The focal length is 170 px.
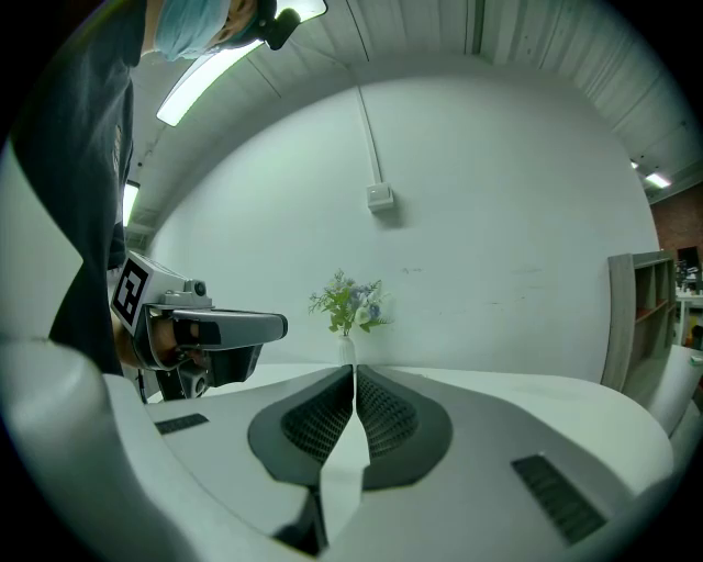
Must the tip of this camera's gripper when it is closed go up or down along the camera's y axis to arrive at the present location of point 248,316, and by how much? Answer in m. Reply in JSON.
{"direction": "up", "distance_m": 0.022}

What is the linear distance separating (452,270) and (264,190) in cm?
98.1

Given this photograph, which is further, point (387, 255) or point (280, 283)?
point (280, 283)

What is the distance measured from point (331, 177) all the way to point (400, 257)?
463 millimetres

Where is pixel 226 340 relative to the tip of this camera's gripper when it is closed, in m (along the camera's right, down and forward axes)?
(-0.098, -0.003, 0.008)

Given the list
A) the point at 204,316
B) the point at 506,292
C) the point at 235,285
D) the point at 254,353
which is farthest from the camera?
the point at 235,285

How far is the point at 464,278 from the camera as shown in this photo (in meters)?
0.49

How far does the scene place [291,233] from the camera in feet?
2.30

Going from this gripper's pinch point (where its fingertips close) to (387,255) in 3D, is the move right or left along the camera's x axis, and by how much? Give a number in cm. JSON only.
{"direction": "right", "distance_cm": 12.6}

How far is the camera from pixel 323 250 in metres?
0.65

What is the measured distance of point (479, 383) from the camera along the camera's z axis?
1.121 ft

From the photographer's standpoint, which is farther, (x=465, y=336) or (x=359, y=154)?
(x=359, y=154)

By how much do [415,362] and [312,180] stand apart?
2.821 feet

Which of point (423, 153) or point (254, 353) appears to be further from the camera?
point (423, 153)

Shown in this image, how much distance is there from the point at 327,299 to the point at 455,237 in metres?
0.47

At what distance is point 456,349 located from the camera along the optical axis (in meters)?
0.48

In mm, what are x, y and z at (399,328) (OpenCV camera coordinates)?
(158, 165, 543)

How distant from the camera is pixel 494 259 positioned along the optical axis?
456 mm

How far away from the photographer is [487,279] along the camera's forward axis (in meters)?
0.46

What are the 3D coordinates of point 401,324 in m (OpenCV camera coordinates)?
(0.165, 0.149, 0.542)

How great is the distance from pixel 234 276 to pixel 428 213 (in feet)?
3.30

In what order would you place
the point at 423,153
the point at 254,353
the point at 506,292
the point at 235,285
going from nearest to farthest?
the point at 254,353, the point at 506,292, the point at 423,153, the point at 235,285

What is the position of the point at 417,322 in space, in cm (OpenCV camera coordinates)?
(21.7, 14.0, 52.5)

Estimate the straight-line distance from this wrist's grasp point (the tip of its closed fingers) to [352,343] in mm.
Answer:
463

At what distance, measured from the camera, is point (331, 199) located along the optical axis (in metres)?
0.65

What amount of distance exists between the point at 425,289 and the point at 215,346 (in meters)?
0.55

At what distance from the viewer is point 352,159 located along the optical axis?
62.6cm
